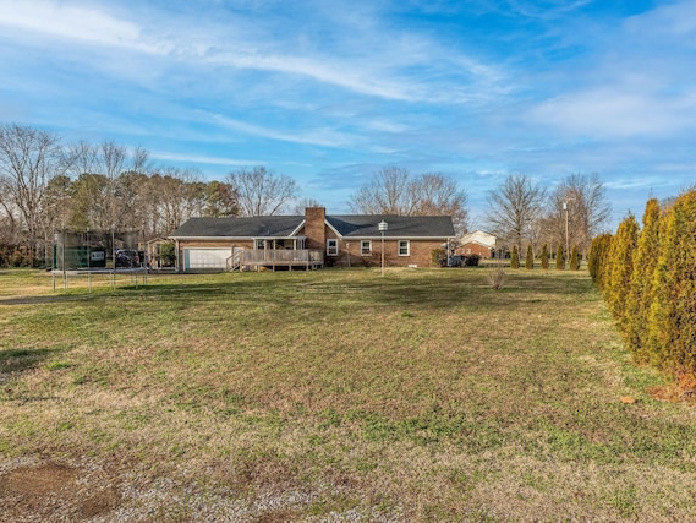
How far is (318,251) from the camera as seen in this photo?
32.0 metres

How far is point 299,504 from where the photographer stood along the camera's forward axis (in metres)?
2.76

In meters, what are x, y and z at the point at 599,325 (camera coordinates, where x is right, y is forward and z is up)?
(4.59, 8.43, -1.16)

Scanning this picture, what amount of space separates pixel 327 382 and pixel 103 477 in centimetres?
247

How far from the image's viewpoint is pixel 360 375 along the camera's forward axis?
5.42 metres

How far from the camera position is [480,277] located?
73.4ft

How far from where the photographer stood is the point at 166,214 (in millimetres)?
52071

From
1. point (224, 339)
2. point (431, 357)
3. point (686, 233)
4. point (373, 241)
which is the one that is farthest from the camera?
point (373, 241)

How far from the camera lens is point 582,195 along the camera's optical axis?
1944 inches

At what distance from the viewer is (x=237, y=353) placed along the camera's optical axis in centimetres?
653

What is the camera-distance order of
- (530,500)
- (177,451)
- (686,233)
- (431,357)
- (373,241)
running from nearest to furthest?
(530,500) < (177,451) < (686,233) < (431,357) < (373,241)

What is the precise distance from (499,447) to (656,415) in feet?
5.58

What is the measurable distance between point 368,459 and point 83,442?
89.3 inches

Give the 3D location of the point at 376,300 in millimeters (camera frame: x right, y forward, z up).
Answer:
(751, 12417, -1048)

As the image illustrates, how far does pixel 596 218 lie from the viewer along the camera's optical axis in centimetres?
4802

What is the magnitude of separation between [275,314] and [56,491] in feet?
23.2

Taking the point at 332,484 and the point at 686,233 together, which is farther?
the point at 686,233

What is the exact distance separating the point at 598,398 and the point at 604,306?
24.2 feet

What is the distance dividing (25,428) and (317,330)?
474cm

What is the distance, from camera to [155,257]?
35.6 m

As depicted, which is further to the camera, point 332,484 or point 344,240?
point 344,240

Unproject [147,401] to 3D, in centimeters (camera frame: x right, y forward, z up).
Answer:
(-201, 467, -140)

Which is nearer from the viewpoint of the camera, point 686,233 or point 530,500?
point 530,500
